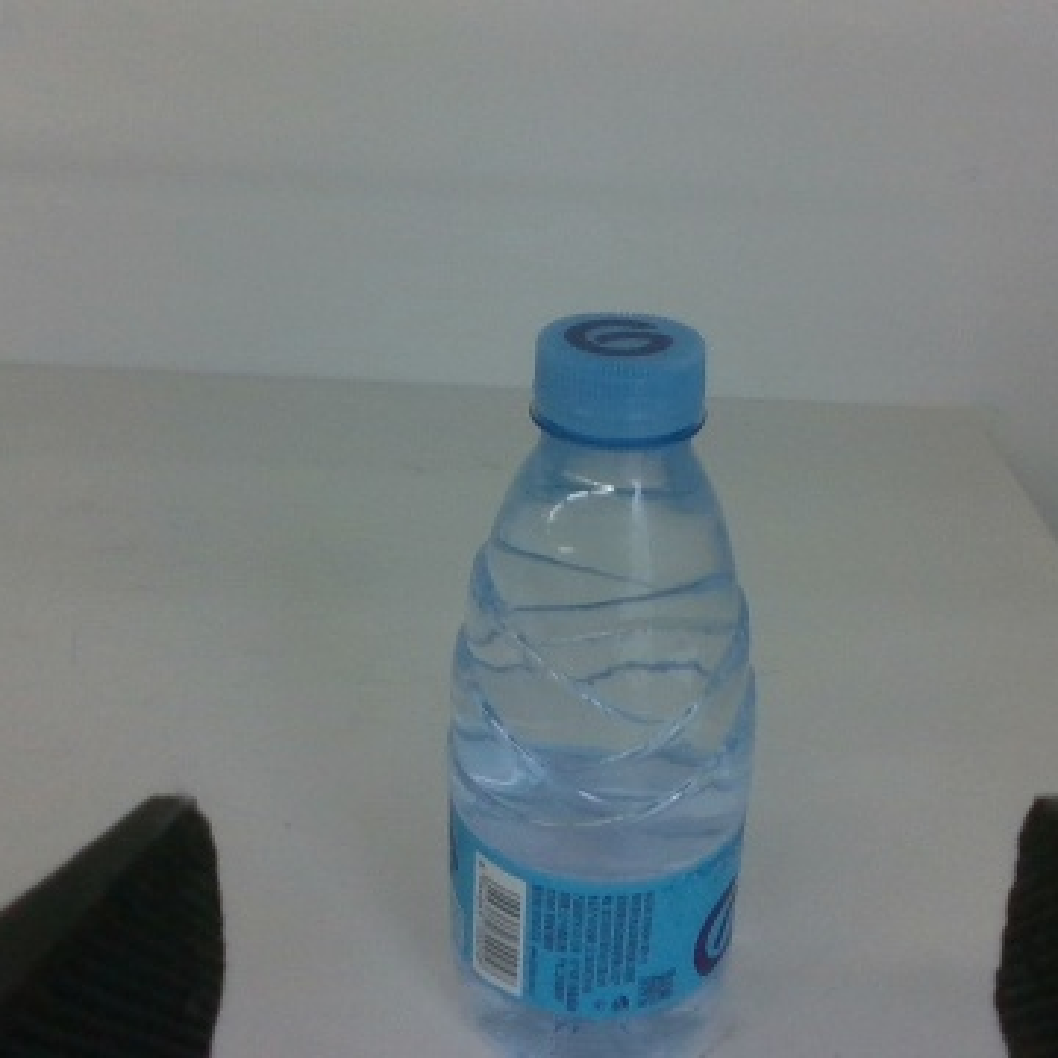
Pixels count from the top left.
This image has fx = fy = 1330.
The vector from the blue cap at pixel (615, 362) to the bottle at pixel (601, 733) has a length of seven centimetres.
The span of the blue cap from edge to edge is three centimetres.
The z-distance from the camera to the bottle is twenty-five centimetres.
